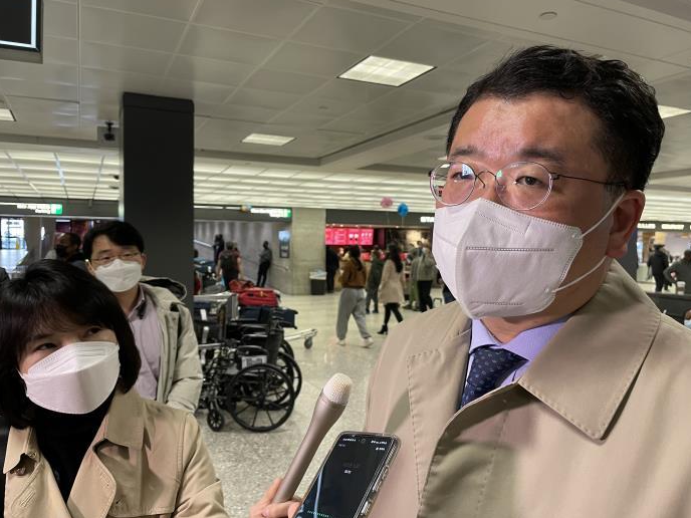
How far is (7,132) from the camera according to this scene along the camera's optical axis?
8.00 metres

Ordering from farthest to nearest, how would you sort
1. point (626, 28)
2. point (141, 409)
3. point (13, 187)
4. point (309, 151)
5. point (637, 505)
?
point (13, 187) → point (309, 151) → point (626, 28) → point (141, 409) → point (637, 505)

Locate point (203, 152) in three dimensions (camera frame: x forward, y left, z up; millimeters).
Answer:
(9457, 2550, 1917)

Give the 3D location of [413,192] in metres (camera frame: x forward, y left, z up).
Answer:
(15.53, -1.99, 1.96)

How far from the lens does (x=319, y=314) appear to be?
1283 cm

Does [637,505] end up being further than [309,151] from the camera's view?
No

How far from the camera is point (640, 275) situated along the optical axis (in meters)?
23.8

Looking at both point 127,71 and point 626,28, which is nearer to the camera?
point 626,28

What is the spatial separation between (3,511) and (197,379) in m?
1.49

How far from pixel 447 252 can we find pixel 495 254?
89 millimetres

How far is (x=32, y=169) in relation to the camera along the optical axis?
456 inches

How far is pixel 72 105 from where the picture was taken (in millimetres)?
6376

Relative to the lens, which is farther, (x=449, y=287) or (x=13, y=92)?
(x=13, y=92)

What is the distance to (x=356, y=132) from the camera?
7.75 metres

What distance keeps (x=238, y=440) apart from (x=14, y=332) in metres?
3.39

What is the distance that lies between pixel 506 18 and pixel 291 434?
3616 millimetres

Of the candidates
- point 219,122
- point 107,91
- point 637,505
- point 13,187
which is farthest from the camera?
point 13,187

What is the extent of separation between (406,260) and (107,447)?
16962 millimetres

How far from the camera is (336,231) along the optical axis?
21413 millimetres

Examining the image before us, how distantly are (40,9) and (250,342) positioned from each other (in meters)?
3.79

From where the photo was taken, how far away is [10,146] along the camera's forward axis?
8.79 meters

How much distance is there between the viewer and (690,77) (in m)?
5.00

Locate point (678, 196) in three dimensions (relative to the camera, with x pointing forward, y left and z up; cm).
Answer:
(1516, -951, 179)
